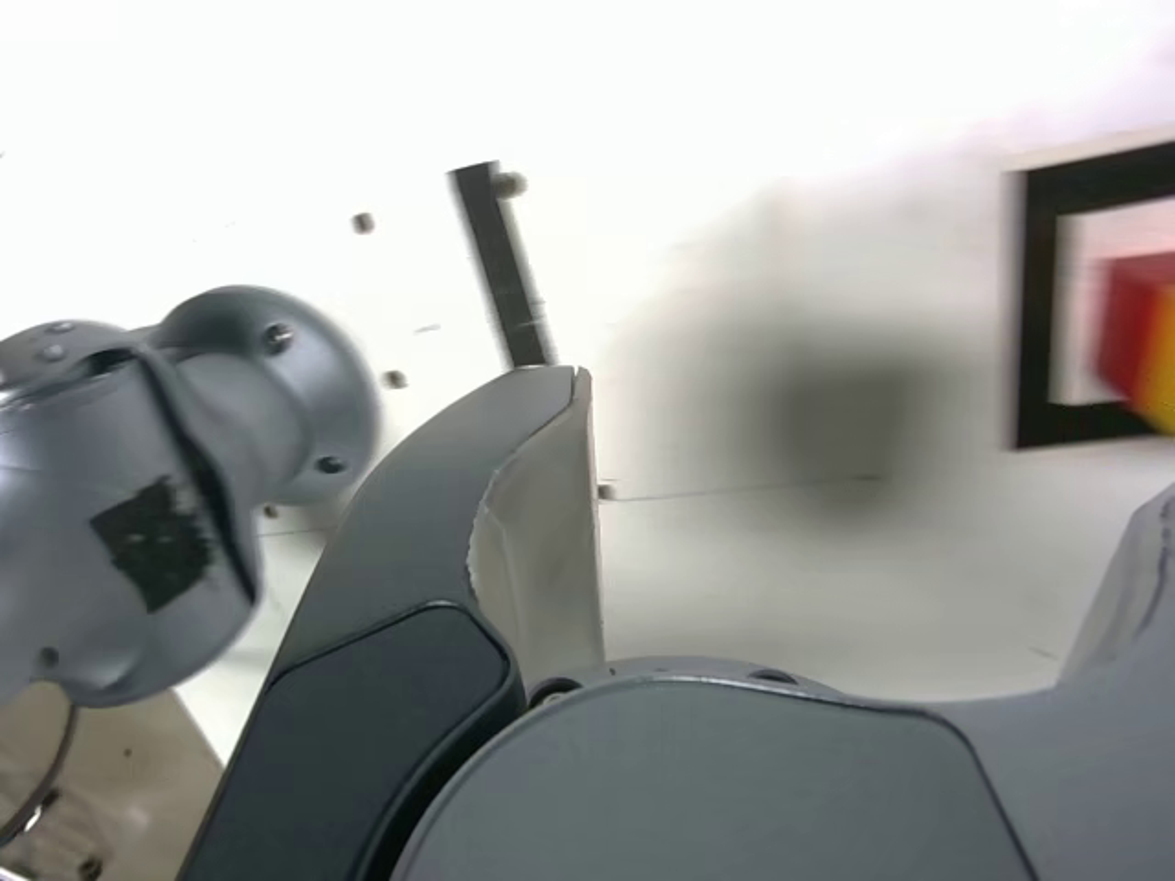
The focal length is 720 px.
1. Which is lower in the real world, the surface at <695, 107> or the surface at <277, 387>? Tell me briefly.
It's the surface at <695, 107>.
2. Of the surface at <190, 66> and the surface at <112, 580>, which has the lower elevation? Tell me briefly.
The surface at <190, 66> is lower.
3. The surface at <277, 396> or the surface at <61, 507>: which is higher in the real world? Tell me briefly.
It's the surface at <61, 507>.
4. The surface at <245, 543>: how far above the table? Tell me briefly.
It's 7.9 centimetres up.
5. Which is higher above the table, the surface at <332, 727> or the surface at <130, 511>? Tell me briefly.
The surface at <332, 727> is higher.
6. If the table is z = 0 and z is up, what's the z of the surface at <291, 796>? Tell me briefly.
It's 23.5 centimetres up.
